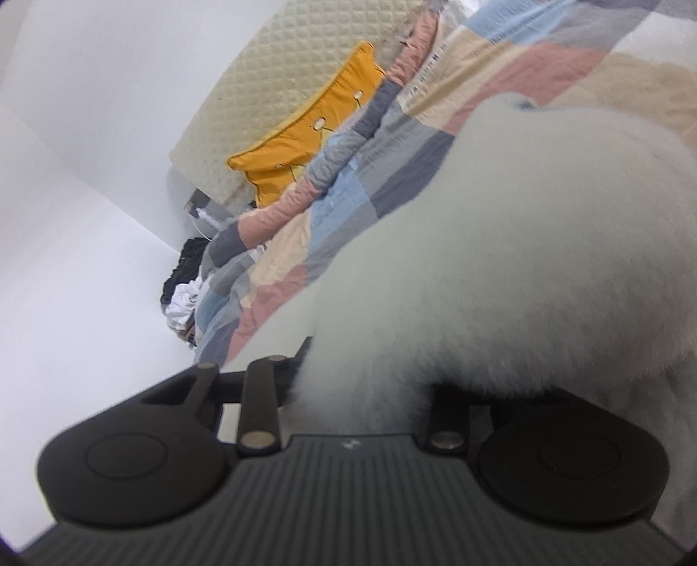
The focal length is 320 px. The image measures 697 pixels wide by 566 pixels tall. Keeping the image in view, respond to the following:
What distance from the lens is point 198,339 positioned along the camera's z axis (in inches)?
38.59

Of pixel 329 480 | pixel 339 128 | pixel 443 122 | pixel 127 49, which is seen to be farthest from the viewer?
pixel 127 49

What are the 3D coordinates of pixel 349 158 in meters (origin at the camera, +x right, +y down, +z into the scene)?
(-0.014, -0.264, 0.747)

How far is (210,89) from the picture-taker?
112.2 centimetres

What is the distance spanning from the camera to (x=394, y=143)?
0.605 meters

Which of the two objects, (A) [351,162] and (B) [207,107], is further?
(B) [207,107]

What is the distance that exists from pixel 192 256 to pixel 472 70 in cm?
140.4

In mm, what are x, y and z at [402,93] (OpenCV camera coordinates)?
(113, -413, 676)

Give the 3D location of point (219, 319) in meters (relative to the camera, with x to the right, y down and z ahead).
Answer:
(-0.353, 0.134, 0.780)

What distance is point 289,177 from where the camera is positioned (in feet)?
3.297

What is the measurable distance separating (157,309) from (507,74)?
156.1 cm

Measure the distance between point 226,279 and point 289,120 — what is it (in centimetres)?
60.6

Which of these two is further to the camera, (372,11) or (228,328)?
(372,11)

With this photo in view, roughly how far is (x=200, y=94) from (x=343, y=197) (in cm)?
100.5

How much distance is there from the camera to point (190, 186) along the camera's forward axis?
1.383 m

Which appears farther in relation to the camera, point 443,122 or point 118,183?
point 118,183

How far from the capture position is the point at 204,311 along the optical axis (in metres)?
0.908

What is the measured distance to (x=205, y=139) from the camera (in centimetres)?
116.7

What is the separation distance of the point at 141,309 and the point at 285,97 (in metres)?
1.107

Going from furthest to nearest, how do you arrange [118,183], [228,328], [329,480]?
[118,183] → [228,328] → [329,480]

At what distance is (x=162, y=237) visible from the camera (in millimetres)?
1541

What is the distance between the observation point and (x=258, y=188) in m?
1.121

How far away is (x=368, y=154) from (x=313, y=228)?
0.202 m
